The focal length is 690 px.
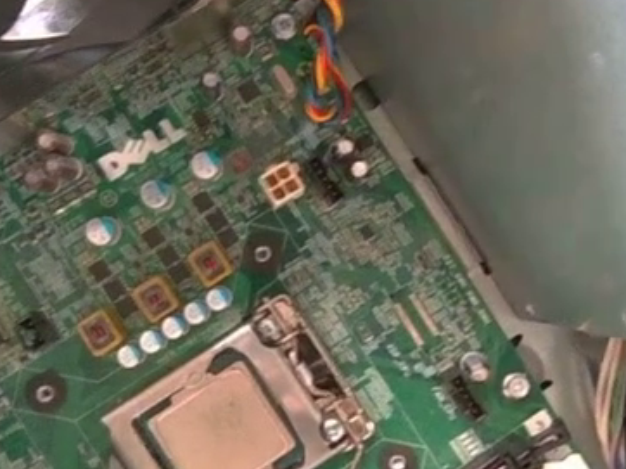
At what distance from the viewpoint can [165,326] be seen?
0.653ft

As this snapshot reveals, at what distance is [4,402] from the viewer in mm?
202

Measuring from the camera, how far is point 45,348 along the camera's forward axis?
0.204 metres

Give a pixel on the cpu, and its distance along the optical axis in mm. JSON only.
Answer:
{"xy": [220, 436], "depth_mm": 200}

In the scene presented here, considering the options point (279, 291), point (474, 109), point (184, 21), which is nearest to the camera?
point (474, 109)

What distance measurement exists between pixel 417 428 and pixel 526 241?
70 mm

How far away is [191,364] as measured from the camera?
0.201m

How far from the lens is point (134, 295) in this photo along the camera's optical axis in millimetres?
200

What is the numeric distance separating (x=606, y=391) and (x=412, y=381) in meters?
0.061

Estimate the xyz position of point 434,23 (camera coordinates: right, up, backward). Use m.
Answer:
(0.028, 0.048, -0.154)

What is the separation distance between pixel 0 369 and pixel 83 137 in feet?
0.240

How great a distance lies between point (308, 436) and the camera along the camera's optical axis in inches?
8.03

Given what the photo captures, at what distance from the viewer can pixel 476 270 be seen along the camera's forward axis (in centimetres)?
22.3

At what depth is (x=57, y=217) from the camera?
0.206 meters

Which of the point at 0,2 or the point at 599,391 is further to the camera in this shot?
the point at 599,391

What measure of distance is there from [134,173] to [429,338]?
0.104m

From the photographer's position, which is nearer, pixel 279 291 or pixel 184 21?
pixel 184 21

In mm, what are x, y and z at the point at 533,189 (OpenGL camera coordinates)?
(51, 10, -157)
